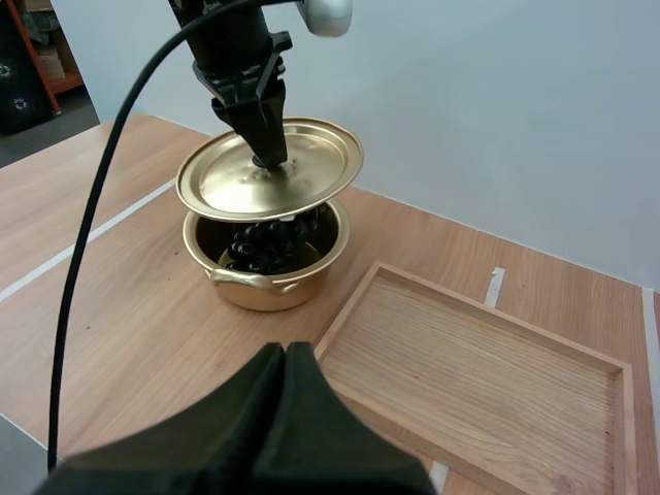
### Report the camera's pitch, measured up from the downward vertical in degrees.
47 deg.

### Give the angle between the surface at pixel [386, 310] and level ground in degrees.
1 deg.

